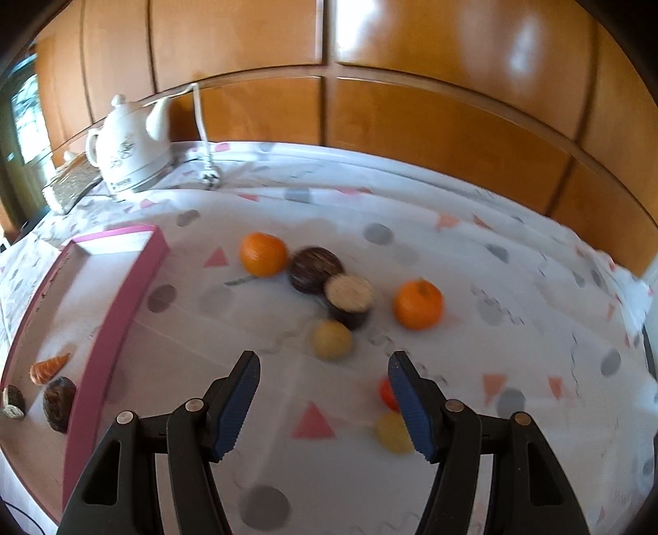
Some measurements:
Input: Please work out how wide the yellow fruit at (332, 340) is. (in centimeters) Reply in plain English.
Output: Width-wise, the yellow fruit at (332, 340) comes in at 3 centimeters.
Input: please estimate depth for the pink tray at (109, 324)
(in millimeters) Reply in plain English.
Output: From where the picture was taken, the pink tray at (109, 324) is about 142 millimeters away.
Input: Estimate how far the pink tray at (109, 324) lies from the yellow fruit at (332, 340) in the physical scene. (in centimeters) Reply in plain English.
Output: The actual distance between the yellow fruit at (332, 340) and the pink tray at (109, 324) is close to 17 centimeters.
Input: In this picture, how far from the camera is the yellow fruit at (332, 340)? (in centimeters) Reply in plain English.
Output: From where the picture was taken, the yellow fruit at (332, 340) is about 16 centimeters away.
